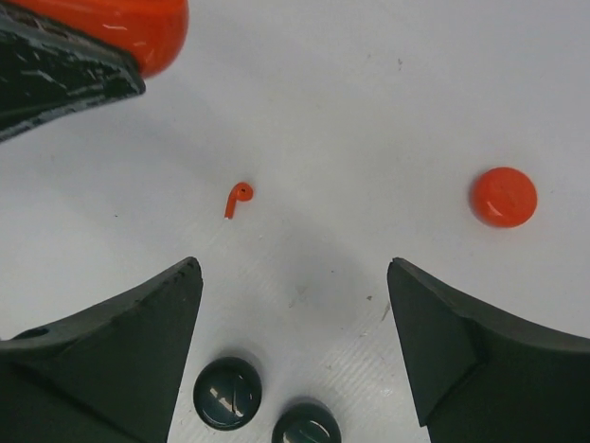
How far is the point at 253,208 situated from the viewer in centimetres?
30.1

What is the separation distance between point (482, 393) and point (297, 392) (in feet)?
0.733

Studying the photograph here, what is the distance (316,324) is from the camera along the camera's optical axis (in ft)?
0.932

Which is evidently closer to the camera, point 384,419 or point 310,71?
point 384,419

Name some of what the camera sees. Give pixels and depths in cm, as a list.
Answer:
- red disc (504,196): 28.5 cm

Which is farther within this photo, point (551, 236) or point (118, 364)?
point (551, 236)

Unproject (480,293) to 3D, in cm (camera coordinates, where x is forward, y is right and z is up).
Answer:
(28.9, 14.7, -5.7)

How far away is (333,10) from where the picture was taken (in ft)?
1.101

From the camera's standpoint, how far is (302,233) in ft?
0.975

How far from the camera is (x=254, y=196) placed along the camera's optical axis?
0.303 metres

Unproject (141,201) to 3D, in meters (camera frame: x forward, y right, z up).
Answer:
(0.302, -0.125, 0.017)

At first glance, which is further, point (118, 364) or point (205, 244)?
point (205, 244)

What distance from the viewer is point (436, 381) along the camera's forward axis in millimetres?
100

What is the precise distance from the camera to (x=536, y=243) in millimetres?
296

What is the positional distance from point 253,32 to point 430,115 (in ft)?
0.571

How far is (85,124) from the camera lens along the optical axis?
1.030ft

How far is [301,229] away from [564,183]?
226mm

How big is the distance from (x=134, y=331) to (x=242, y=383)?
19.2 cm
